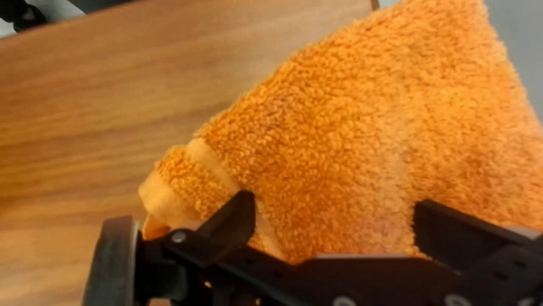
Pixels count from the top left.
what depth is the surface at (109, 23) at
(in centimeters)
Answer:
~17.9 centimetres.
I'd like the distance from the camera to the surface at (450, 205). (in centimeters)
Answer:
~13.8 centimetres.
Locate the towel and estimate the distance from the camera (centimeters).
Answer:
(339, 128), 13.7 centimetres
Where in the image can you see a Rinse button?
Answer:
Can't see any Rinse button.
